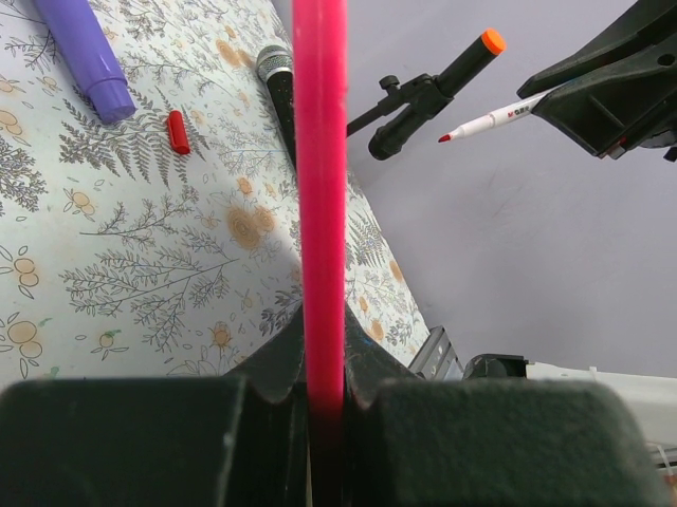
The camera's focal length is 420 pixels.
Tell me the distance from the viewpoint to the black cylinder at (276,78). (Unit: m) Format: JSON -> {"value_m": 0.541}
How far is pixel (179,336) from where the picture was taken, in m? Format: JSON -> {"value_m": 0.283}
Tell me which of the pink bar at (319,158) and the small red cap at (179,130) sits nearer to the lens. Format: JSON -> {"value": "pink bar"}
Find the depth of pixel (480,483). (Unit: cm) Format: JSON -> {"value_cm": 3.0}
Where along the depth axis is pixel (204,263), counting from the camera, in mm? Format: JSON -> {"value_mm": 332}
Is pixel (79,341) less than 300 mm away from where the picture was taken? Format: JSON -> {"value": true}
